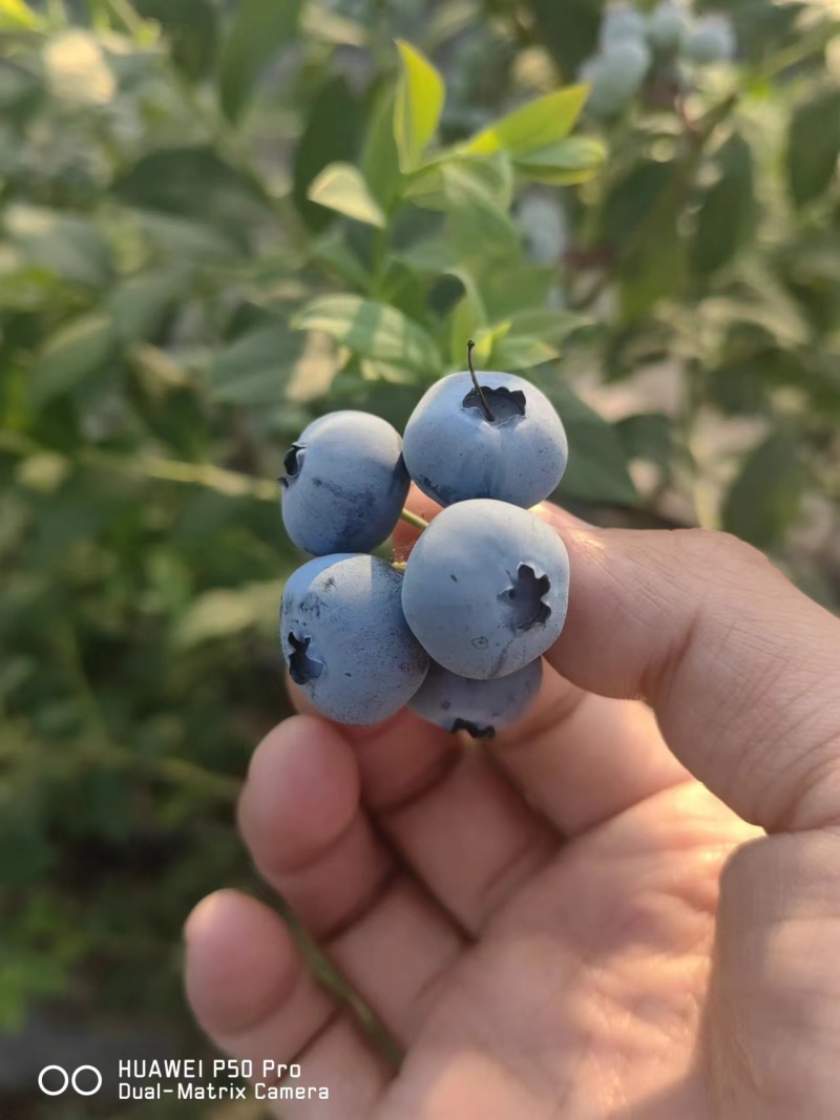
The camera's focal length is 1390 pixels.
I'd like the distance from the camera to the berry stem at <477, 385>.
A) 79 millimetres
B) 319 millimetres
C) 158 millimetres
D) 39 millimetres
C
Tell me the distance from the viewpoint to the cluster of blueberry at <452, 569>.
A) 74 millimetres
B) 36 millimetres
C) 150 millimetres
C
How much more remote from the camera is the spot at pixel <205, 16> than the spot at pixel <345, 614>?
A) 141 millimetres
B) 79 millimetres
B
Would you say the blueberry at <485, 588> sits under 240 millimetres away from the camera?
A) Yes
B) No
A
Depth estimate for the spot at pixel <358, 575>, please.
A) 160 millimetres
B) 83 millimetres
A
Report the point-to-point distance between the cluster of blueberry at <452, 569> and the blueberry at <485, 588>.
4 millimetres
distance the spot at pixel <358, 575> and the berry stem at <477, 385>
A) 55 millimetres
B) 26 millimetres
B
